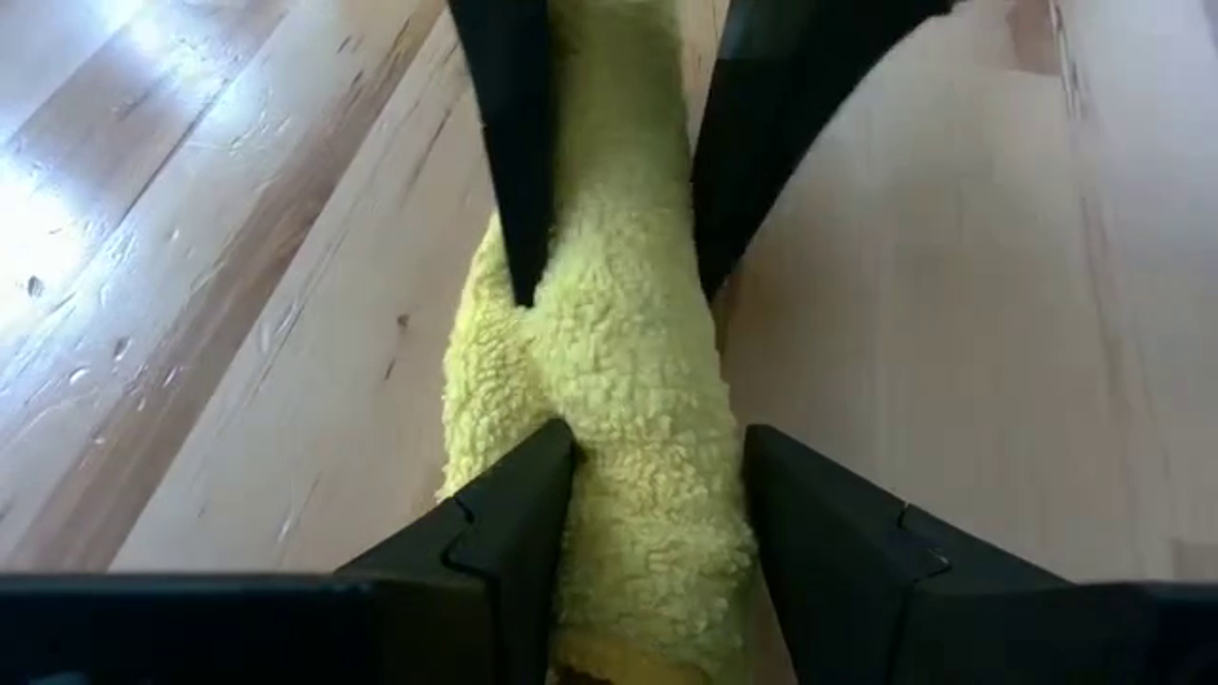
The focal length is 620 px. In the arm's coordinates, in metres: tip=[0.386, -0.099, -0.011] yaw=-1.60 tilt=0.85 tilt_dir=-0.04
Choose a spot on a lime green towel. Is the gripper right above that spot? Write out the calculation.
Lime green towel: at (602, 358)
Where the gripper would land: (671, 456)
Error right in the picture ≈ -0.012 m
Error up in the picture ≈ 0.012 m
Picture right, in the arm's axes = (cos(yaw), sin(yaw)) = (cos(-1.60), sin(-1.60)) = (-0.029, -1.000)
Picture up, in the arm's axes = (-sin(yaw), cos(yaw)) = (1.000, -0.029)
Move = error right × picture right + error up × picture up = -0.012 × (-0.029, -1.000) + 0.012 × (1.000, -0.029) = (0.012, 0.012) m
Target = tip + move = (0.386, -0.099) + (0.012, 0.012) = (0.398, -0.087) m
Distance to move = √(0.012² + 0.012²) = 0.017 m
Lined up (within 0.02 m)? 0.017 < 0.02, so yes
